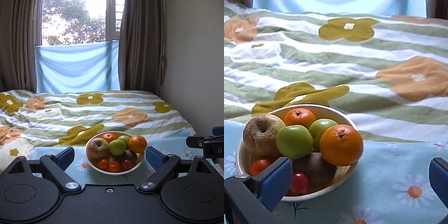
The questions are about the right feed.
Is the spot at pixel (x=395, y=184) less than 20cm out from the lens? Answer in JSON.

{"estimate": false}

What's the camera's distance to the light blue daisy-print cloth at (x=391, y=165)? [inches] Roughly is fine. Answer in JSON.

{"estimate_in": 16}

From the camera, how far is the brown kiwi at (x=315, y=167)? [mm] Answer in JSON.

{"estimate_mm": 379}

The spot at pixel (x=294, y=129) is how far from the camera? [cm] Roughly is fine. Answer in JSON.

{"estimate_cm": 38}

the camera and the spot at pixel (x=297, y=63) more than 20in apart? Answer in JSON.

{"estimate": true}

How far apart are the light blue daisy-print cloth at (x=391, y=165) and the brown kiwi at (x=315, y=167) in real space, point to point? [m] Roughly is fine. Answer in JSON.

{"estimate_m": 0.12}

